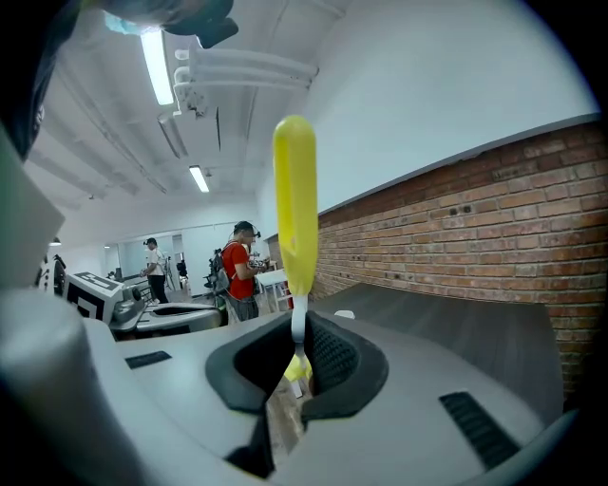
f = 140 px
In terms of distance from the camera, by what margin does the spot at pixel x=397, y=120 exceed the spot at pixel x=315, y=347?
0.44 m.
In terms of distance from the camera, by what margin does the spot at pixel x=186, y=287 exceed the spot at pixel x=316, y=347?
4.30 m.
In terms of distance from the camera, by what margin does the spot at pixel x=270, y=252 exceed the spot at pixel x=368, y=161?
3.30 m.
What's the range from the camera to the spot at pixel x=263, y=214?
3.58 m.
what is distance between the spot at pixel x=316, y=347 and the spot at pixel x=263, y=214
3.74 m.
